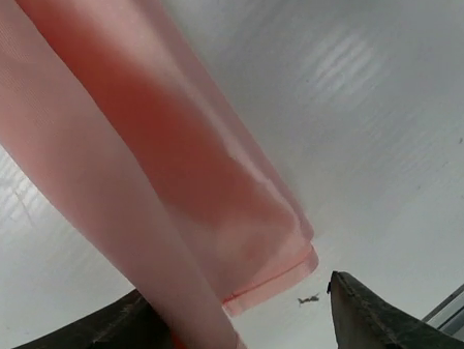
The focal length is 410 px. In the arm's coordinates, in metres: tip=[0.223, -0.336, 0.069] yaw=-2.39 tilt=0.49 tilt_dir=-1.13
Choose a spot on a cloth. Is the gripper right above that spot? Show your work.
Cloth: at (176, 181)
Spot straight below the gripper: (242, 225)
Error right in the image ~ -0.028 m
Error up in the image ~ 0.024 m
Image right, in the arm's axes = (cos(yaw), sin(yaw)) = (cos(-2.39), sin(-2.39)) = (-0.731, -0.683)
Image up, in the arm's axes = (-sin(yaw), cos(yaw)) = (0.683, -0.731)
Move = error right * image right + error up * image up = -0.028 * (-0.731, -0.683) + 0.024 * (0.683, -0.731) = (0.037, 0.002) m
Goal = tip + move = (0.223, -0.336) + (0.037, 0.002) = (0.260, -0.334) m
Length of the move = sqrt(0.037**2 + 0.002**2) = 0.037 m
Lined up (within 0.02 m)? 0.037 >= 0.02, so no
